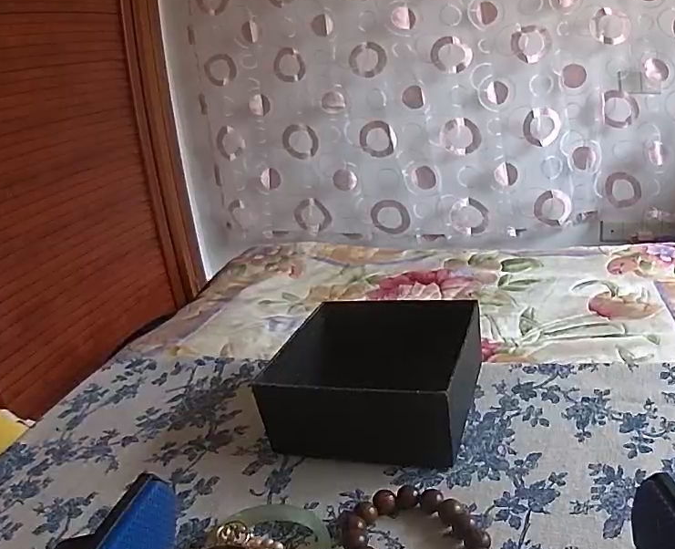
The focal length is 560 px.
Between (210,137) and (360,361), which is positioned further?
(210,137)

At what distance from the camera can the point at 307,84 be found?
7.231 ft

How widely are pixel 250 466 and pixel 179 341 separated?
80.1cm

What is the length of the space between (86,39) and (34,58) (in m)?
0.19

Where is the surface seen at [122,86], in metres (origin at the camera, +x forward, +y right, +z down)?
(1.322, -0.562, -0.489)

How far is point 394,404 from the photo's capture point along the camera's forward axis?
0.32m

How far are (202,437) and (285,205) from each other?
206.1 centimetres

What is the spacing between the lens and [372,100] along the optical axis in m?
2.16

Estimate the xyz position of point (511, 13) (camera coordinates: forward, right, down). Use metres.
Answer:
(1.881, 0.622, -0.997)

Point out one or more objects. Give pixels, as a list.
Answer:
- open black box [371, 379]
- pale green bangle [280, 525]
- brown bead bracelet [417, 540]

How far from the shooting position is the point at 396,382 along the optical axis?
423 millimetres

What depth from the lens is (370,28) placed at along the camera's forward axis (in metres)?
2.06

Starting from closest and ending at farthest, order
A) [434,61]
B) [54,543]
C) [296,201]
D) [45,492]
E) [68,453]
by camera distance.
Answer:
[54,543] → [45,492] → [68,453] → [434,61] → [296,201]

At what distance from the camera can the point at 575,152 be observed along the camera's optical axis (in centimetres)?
199.4

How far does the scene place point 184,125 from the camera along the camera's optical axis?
95.09 inches

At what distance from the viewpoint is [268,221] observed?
246.3cm

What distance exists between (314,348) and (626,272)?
1063mm

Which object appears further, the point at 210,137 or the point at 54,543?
the point at 210,137
